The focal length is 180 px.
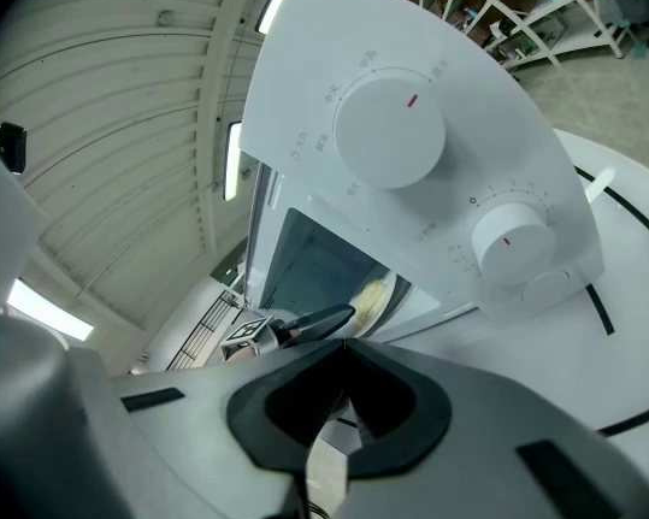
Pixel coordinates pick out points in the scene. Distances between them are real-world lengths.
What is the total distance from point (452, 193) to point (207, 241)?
371.2 centimetres

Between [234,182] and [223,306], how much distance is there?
2.800m

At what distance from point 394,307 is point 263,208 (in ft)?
0.666

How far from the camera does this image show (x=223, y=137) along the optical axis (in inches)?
76.73

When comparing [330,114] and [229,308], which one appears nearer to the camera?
[330,114]

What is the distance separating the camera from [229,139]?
171.1 centimetres

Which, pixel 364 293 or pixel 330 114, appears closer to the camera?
pixel 330 114

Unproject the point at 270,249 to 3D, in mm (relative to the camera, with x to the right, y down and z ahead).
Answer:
(-61, -10, 201)

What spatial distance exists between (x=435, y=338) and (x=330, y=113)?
0.252 metres

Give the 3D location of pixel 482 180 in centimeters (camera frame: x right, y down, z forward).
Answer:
(6.4, -3.2, 5.4)

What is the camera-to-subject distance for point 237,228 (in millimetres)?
3544

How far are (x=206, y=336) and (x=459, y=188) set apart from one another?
4.816 meters

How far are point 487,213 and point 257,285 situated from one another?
29.0cm

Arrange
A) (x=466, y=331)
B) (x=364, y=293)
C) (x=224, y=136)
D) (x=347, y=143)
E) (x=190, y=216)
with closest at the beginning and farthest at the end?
(x=347, y=143) → (x=466, y=331) → (x=364, y=293) → (x=224, y=136) → (x=190, y=216)

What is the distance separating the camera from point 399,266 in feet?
0.488

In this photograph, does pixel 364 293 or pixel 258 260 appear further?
pixel 364 293

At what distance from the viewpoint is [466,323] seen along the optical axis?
6.46 inches

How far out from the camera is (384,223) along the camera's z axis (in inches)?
3.52

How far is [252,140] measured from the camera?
8.3 cm

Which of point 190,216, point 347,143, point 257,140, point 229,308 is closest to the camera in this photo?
point 347,143

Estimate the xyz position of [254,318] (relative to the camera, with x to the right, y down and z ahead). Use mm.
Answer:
(-141, 118, 351)

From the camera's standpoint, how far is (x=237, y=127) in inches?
65.62

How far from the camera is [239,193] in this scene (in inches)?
116.44
